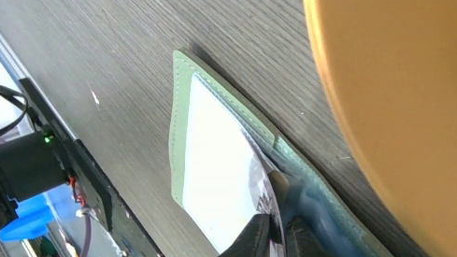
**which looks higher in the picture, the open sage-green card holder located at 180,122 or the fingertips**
the open sage-green card holder located at 180,122

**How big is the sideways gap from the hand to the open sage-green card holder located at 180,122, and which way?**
left: 4.4cm

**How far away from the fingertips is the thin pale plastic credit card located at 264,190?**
roughly 1.3cm

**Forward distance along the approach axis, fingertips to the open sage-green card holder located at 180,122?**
roughly 5.3cm

